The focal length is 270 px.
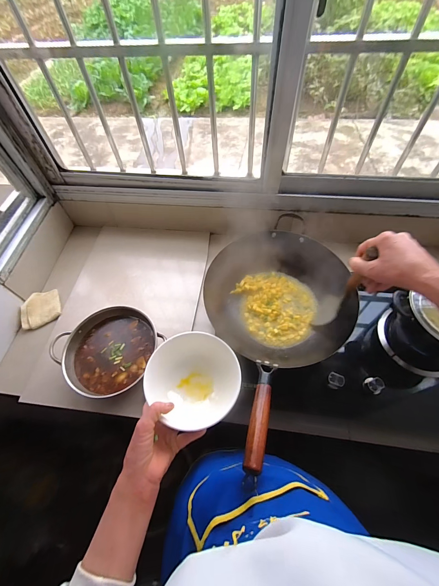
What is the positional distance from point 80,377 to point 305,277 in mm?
600

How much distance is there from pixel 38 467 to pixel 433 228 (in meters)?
1.601

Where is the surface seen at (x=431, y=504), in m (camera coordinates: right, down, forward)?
(0.378, 0.377, 0.474)

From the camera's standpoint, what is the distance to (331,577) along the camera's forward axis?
21.5 cm

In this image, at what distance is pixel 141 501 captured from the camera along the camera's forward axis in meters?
0.336

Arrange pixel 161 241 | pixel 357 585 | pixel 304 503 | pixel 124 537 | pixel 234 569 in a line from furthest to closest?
pixel 161 241
pixel 304 503
pixel 124 537
pixel 234 569
pixel 357 585

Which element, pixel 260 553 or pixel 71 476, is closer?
pixel 260 553

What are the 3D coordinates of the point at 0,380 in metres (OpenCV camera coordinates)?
(-0.566, 0.225, 0.685)

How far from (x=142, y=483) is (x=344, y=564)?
237 millimetres

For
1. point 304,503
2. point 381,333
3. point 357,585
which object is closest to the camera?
point 357,585

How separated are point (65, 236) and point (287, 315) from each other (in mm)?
795

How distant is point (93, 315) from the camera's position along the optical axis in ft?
2.289

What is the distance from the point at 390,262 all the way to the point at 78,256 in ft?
2.942

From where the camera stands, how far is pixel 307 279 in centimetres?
66.9

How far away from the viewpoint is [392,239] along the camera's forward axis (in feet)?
1.189

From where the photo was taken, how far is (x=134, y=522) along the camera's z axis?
1.072 feet

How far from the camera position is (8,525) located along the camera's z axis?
0.908 m

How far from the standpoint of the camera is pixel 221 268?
665 mm

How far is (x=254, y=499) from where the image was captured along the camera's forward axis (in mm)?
406

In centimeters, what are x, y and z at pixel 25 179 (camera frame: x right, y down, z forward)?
(-58.3, -34.2, 79.7)

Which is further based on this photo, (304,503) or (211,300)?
(211,300)

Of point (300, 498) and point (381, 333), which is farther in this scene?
point (381, 333)

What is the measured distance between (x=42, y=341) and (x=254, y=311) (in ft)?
1.928
